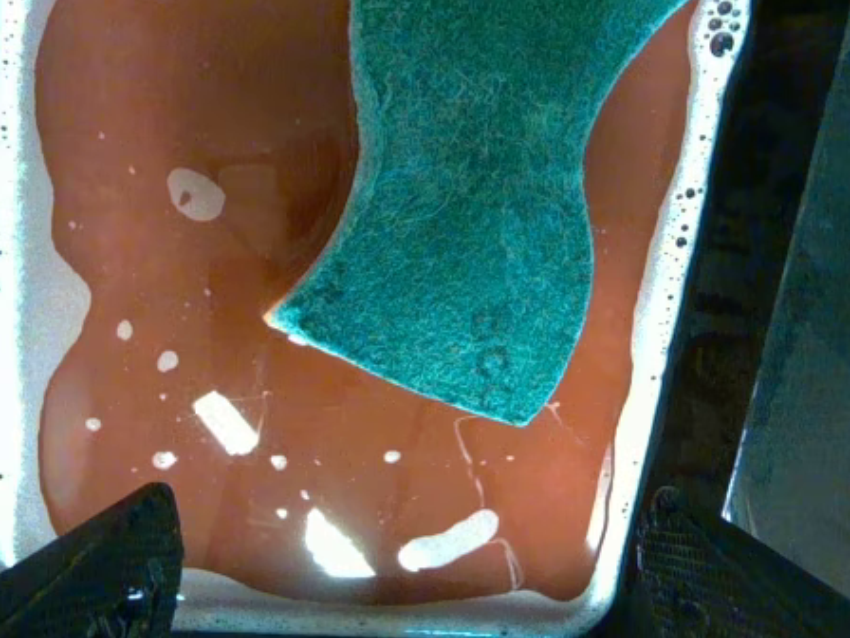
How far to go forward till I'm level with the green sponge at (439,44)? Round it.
7 cm
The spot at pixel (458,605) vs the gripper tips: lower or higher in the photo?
lower
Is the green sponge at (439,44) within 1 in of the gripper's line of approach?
no
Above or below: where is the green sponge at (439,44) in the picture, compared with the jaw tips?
above
